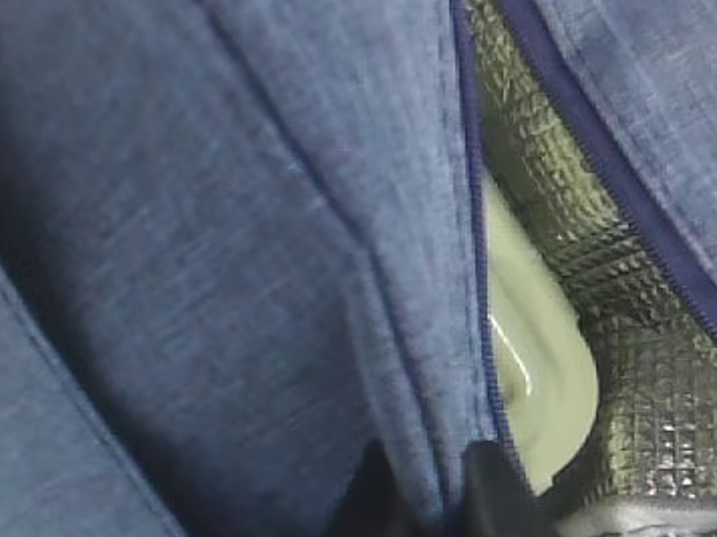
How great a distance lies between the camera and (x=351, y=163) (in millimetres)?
98

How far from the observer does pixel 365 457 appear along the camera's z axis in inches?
4.38

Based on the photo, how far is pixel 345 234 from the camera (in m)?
0.097

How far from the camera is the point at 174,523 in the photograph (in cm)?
13.2

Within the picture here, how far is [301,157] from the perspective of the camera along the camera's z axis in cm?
9.7

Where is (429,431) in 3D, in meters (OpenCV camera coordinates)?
(0.007, 0.016, 0.097)

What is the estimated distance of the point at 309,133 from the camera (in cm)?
9.7

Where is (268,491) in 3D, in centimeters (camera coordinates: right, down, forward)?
(-1.1, 2.7, 12.0)

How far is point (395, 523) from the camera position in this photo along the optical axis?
0.095 metres

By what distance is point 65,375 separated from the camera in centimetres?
13.1
